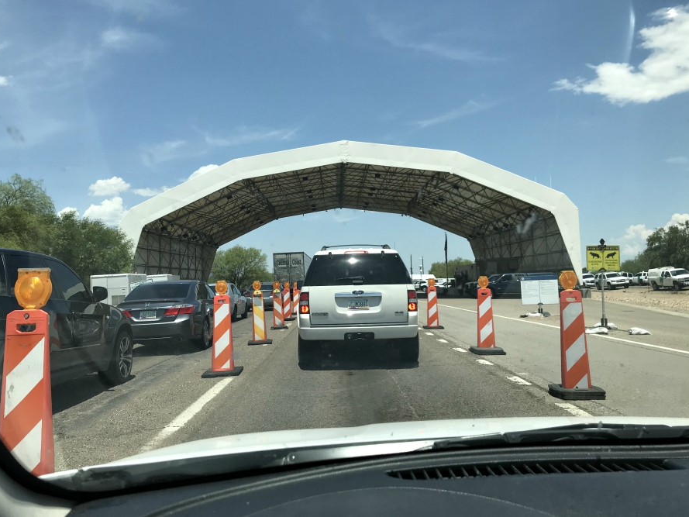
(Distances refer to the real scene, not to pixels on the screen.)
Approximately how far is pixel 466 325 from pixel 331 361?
9417 millimetres

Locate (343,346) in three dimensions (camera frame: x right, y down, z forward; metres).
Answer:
(-0.02, 1.58, 10.29)

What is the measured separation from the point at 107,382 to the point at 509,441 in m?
7.09

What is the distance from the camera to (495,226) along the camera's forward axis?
52.1 m

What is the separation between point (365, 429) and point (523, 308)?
26339 millimetres

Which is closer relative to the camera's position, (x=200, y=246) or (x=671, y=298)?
(x=671, y=298)

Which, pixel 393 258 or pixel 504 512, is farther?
pixel 393 258

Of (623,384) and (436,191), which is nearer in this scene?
(623,384)

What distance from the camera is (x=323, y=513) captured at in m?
2.04

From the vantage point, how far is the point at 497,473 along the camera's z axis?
242 centimetres

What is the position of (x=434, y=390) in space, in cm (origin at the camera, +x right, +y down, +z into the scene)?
(116, 171, 744)

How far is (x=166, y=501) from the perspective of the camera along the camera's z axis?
2.26 metres

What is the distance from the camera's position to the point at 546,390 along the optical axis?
7.45m

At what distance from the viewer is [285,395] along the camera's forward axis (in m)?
7.26

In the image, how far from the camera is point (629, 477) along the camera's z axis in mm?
2375

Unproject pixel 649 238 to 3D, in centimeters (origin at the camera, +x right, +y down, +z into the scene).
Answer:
(3799, -251, 7221)

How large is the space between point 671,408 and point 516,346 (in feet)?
20.1

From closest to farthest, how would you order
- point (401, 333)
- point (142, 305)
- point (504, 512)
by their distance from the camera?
point (504, 512) → point (401, 333) → point (142, 305)

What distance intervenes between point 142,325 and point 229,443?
956 centimetres

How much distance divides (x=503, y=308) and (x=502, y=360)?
19092mm

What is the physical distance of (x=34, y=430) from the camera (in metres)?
3.73

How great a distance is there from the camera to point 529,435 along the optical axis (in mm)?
2827

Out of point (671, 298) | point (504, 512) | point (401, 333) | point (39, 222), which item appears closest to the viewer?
point (504, 512)
